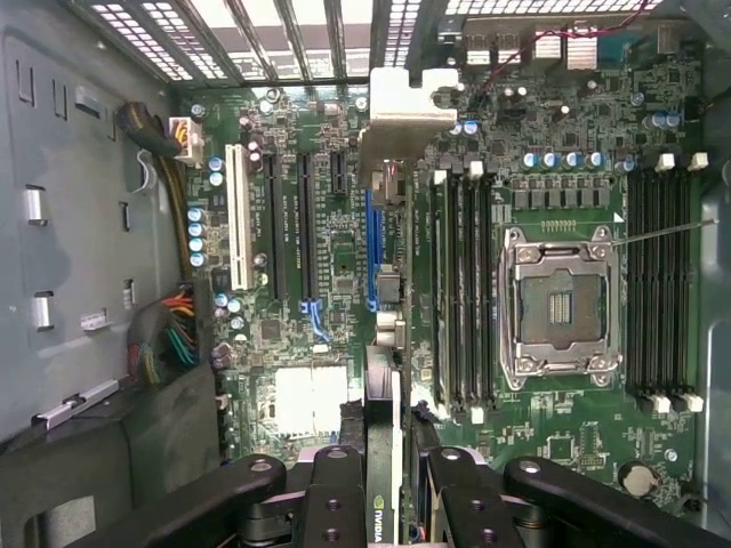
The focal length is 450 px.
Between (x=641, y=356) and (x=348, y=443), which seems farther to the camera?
(x=641, y=356)

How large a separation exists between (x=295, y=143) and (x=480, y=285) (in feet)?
0.47

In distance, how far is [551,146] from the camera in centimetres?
27.7

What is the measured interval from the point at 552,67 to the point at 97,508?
307 millimetres

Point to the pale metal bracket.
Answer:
[406,113]

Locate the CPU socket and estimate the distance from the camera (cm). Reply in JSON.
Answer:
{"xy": [560, 301], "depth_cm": 28.1}

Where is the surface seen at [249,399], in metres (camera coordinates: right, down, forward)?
(-0.073, 0.076, 0.284)

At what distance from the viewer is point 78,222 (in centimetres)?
18.4

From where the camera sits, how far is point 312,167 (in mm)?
276

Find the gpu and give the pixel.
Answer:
[391,309]

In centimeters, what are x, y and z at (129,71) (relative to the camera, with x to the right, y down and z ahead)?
(-11.9, -10.6, 22.6)

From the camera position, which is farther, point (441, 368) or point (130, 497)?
point (441, 368)

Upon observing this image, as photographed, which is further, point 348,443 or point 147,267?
point 147,267

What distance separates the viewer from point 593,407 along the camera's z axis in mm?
287

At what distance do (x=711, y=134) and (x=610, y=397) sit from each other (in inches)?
6.85

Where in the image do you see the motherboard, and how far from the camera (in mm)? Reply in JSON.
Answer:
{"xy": [572, 446], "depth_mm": 289}

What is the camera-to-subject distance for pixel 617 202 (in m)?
0.28

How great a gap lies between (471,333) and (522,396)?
5.4 centimetres

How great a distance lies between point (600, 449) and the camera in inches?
11.39

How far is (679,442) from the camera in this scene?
290mm

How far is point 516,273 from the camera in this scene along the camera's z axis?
27.8 centimetres
